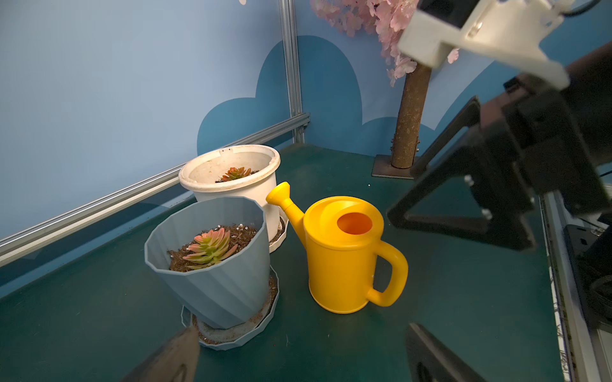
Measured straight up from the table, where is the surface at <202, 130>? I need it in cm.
13.0 centimeters
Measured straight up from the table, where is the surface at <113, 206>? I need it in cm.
6.6 centimeters
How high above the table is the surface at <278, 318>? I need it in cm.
0.0 centimeters
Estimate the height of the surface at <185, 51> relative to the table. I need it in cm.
28.9 centimeters
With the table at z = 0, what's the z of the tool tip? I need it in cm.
18.3 centimeters
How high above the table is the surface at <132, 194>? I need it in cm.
7.2 centimeters
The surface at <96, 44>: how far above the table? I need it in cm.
30.8 centimeters
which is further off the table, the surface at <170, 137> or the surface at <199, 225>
The surface at <170, 137>
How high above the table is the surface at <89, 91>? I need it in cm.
24.4 centimeters
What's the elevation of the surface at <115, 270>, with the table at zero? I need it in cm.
0.0 centimeters
